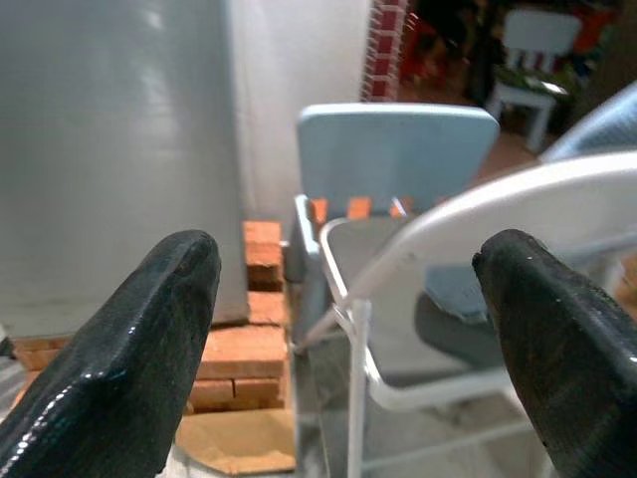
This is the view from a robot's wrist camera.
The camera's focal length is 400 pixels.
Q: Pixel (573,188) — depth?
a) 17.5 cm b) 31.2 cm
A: b
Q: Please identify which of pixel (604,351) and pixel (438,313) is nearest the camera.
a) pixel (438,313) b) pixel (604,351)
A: b
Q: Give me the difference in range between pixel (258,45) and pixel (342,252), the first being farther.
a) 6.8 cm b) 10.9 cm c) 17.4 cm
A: c
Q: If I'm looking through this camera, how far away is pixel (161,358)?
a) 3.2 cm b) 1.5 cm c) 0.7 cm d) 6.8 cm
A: d
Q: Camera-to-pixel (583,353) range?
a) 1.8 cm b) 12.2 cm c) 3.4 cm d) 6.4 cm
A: d
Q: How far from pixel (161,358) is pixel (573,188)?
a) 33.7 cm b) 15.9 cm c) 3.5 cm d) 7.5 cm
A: a
